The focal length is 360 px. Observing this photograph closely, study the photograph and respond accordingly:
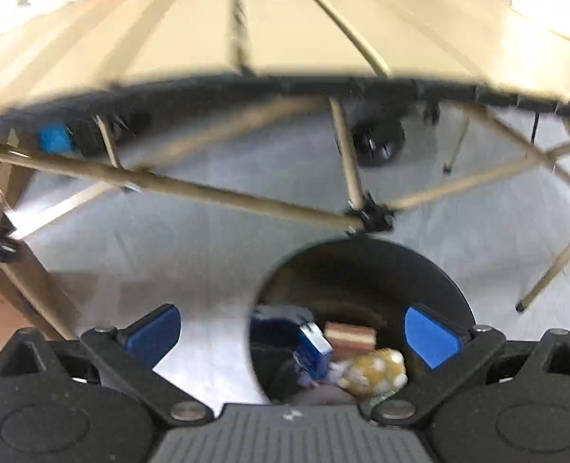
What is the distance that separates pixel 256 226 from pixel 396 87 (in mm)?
608

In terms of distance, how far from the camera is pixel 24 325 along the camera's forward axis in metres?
0.409

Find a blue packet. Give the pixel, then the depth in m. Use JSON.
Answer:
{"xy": [313, 337], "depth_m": 0.467}

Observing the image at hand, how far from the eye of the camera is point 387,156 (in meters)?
0.830

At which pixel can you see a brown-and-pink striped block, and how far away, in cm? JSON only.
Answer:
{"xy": [351, 333], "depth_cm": 47.6}

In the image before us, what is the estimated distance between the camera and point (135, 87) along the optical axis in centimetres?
12.5

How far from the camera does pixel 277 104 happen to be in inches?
9.31

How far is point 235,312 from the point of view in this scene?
0.605 meters

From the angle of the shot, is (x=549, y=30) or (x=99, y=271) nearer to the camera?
(x=549, y=30)

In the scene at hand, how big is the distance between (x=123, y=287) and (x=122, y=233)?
5.51 inches

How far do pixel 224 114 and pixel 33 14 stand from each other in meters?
0.756

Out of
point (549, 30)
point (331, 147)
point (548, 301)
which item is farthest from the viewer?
point (331, 147)

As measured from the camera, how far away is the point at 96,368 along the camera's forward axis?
77mm

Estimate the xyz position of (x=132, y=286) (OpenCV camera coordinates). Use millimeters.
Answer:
(-291, 106, 629)

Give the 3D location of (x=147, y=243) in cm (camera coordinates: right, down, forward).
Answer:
(-28.4, 2.6, 69.6)

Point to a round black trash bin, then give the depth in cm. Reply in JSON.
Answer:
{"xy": [434, 278], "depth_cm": 34.9}

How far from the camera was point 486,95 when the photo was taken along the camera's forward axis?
0.141 metres

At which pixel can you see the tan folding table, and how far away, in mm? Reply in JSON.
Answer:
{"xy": [296, 22], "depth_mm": 180}

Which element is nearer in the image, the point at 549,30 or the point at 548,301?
the point at 549,30

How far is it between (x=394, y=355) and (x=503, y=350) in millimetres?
387

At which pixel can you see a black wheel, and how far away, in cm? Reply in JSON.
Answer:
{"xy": [379, 143], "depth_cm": 79.9}

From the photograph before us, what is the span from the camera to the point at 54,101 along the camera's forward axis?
121 mm
